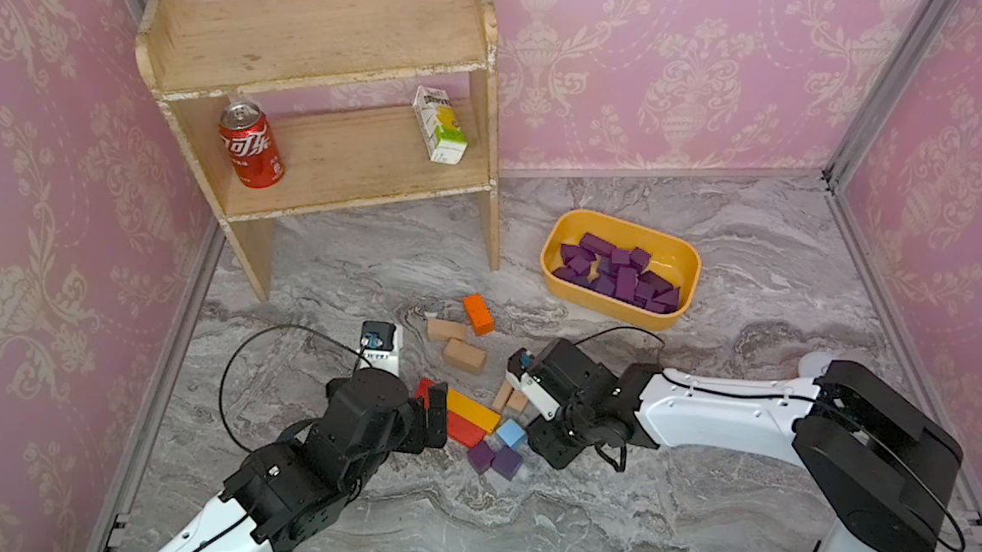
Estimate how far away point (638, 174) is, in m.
1.25
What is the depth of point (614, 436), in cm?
64.8
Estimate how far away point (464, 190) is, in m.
0.92
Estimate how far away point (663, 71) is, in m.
1.08
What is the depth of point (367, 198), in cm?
91.1
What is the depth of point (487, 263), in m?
1.08
